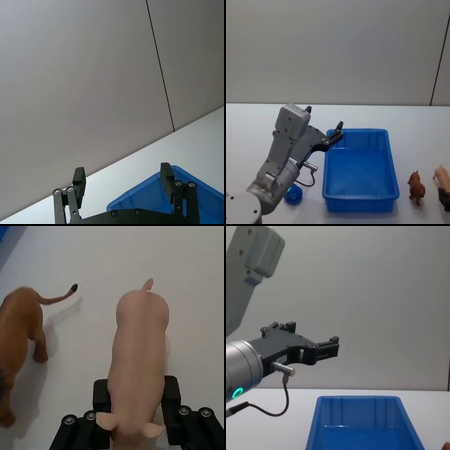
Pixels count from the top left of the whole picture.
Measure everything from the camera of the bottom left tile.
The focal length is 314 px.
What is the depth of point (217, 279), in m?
0.245
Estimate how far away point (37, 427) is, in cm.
17.9
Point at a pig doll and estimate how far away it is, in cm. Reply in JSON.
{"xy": [140, 333], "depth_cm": 15.7}
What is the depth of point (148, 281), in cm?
24.1
